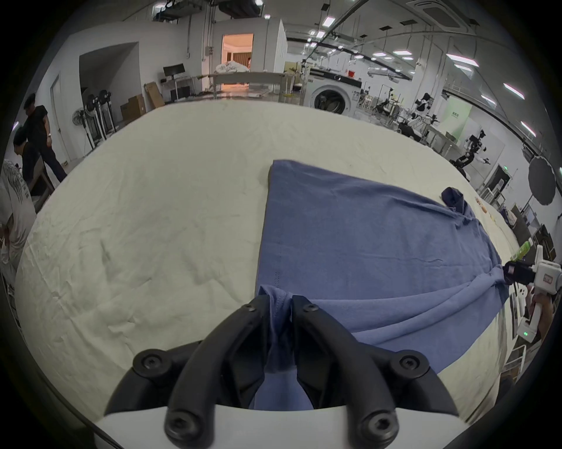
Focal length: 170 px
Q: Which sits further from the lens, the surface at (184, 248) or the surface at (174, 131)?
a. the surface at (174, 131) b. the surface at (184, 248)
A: a.
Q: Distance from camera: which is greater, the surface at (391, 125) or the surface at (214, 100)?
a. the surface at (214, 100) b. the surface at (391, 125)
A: b.
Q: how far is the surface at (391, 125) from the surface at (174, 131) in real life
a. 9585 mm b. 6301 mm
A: b.
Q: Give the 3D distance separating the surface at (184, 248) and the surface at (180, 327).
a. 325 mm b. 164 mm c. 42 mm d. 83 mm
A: d.
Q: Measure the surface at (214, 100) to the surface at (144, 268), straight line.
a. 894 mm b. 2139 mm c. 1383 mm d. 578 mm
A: a.
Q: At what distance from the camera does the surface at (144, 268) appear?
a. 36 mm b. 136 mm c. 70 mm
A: b.
